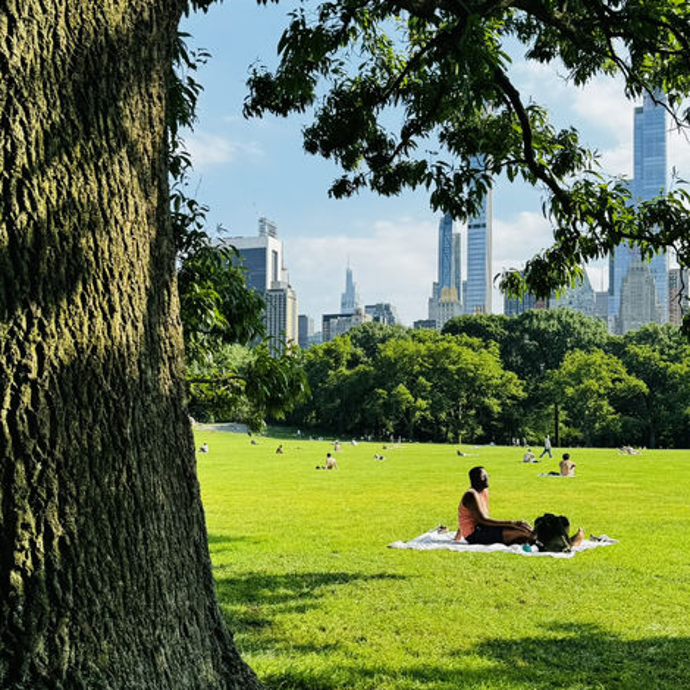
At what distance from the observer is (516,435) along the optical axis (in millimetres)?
69253

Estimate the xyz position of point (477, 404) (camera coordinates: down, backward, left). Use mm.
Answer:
(5865, -69648, -12940)

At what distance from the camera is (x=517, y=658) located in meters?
5.50

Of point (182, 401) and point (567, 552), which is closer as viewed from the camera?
point (182, 401)

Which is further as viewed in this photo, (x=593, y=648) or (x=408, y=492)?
(x=408, y=492)

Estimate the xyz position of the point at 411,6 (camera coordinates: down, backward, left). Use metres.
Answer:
(-1.83, -4.00, -0.36)

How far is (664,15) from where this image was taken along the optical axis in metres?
5.56

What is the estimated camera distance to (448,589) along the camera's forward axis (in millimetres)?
7936

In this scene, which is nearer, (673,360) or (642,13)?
(642,13)

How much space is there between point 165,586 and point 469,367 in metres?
67.2

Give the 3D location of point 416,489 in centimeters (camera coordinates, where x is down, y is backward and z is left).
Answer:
(427, -2081, -209)

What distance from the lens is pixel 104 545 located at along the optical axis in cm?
233

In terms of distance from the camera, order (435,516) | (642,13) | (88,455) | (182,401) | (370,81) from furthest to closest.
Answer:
(435,516)
(370,81)
(642,13)
(182,401)
(88,455)

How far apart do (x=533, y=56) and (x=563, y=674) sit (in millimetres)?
5816

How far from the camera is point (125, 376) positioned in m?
2.47

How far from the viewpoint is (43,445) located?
2.21 metres

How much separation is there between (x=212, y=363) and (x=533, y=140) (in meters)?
3.78

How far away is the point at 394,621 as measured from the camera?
6.53m

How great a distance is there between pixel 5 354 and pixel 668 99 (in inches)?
254

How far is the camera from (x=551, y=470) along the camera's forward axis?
27.4 m

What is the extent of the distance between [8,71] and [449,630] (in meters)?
5.63

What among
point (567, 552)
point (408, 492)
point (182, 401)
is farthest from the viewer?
point (408, 492)

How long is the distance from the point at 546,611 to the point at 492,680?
7.99ft
